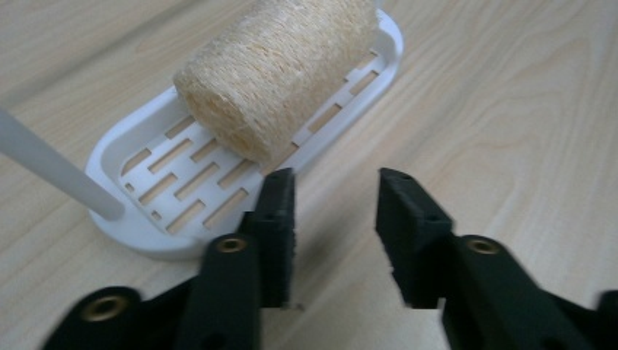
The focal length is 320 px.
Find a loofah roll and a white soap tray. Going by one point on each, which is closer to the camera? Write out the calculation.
Loofah roll: pixel (282, 69), depth ≈ 10.8 cm
White soap tray: pixel (156, 187), depth ≈ 13.3 cm
Comparison: 10.8 < 13.3
Answer: loofah roll
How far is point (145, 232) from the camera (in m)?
0.111
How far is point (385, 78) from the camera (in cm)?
16.3
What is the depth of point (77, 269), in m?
0.118
